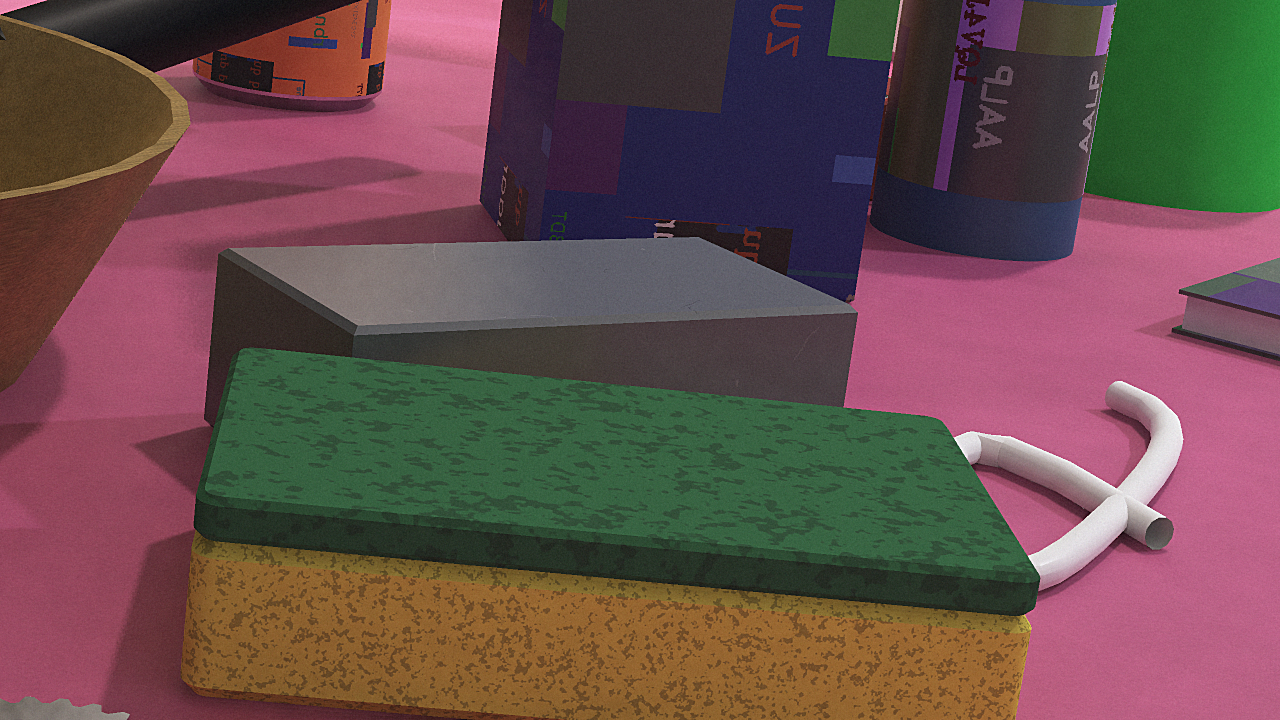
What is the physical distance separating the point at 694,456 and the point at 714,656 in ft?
0.132

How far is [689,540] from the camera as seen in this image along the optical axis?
338mm

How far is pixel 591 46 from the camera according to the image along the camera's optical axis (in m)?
0.561

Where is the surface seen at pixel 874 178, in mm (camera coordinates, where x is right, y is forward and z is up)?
(62, 703, 48)

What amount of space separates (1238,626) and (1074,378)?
5.57 inches

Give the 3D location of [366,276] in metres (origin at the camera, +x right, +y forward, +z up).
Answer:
(-0.045, 0.432, 0.014)

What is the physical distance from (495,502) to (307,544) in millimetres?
25

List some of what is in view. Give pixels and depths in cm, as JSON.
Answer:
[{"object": "sponge", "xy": [592, 552], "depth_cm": 33.6}]

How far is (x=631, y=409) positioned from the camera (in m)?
0.391

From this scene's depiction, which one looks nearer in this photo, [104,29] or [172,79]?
[104,29]

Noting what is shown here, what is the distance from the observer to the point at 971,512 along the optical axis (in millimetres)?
364

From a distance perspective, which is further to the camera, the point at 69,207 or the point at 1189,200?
the point at 1189,200

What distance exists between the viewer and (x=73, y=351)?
47.9 cm

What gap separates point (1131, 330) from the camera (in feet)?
1.970

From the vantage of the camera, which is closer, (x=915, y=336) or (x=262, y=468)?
(x=262, y=468)

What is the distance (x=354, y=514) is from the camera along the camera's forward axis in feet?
1.091

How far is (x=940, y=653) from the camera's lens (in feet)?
1.126

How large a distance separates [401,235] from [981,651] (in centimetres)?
28.1
